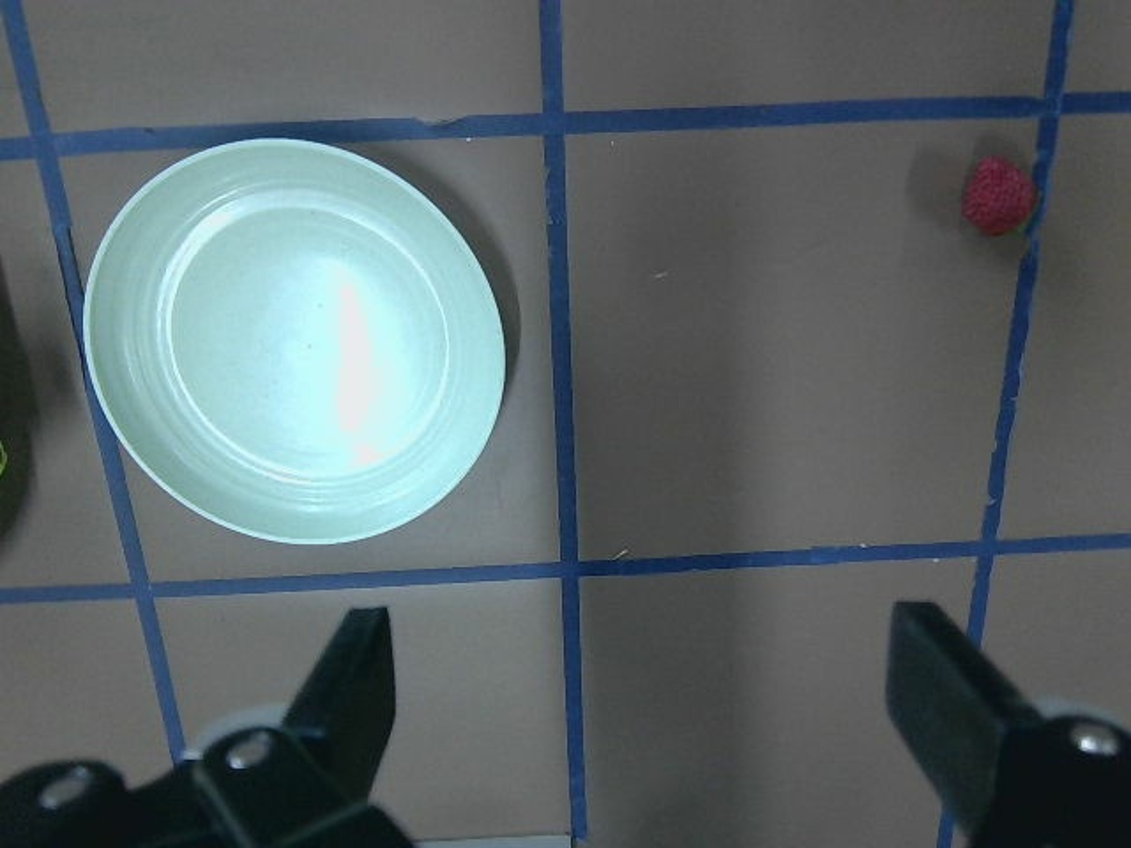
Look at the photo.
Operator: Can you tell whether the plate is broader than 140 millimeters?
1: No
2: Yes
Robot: 2
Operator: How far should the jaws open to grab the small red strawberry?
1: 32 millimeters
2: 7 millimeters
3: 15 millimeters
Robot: 1
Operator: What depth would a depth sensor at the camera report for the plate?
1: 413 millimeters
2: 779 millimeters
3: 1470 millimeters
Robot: 1
